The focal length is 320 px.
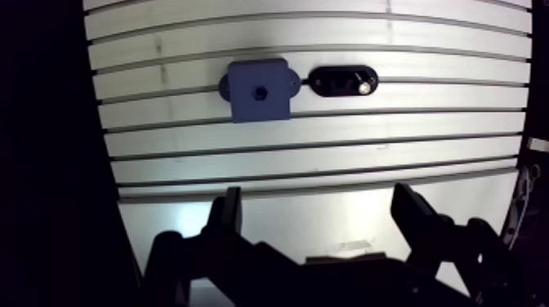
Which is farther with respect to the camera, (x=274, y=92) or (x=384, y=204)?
(x=384, y=204)

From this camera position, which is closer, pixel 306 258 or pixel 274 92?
pixel 274 92

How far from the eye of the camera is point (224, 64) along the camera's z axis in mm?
440

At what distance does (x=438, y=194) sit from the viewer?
1.681 feet

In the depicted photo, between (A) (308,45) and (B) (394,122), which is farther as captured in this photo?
(B) (394,122)

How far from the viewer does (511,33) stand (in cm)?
41.1

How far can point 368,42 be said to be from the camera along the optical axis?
0.426 meters

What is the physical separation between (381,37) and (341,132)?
162 millimetres

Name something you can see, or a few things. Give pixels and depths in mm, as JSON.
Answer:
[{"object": "blue block", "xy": [258, 89], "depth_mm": 391}, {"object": "black oval holder", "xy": [331, 81], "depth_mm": 438}, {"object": "bench", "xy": [327, 155], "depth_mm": 494}]

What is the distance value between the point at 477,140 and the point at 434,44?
0.670ft

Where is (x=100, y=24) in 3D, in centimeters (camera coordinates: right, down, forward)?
(-25.3, -20.5, 40.9)

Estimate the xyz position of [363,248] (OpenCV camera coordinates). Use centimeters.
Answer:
(19.0, 17.4, 55.4)

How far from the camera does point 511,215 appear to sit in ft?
1.744

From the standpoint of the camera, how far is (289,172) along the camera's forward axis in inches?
19.98

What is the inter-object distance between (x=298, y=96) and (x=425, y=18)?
0.809 ft

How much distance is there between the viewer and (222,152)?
0.495 m

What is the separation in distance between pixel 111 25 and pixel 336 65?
0.348m

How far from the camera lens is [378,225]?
53.7 cm
